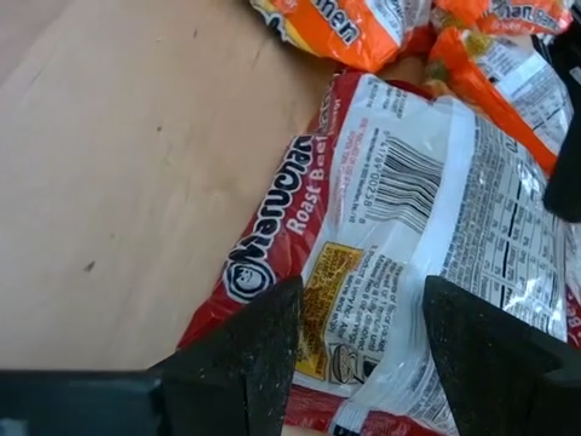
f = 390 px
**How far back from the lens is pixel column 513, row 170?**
14 centimeters

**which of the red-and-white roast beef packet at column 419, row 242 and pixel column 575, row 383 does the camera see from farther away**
the red-and-white roast beef packet at column 419, row 242

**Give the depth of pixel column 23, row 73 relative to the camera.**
9 centimeters

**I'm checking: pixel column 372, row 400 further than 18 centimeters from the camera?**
no

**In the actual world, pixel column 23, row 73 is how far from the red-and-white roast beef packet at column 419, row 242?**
11 centimeters

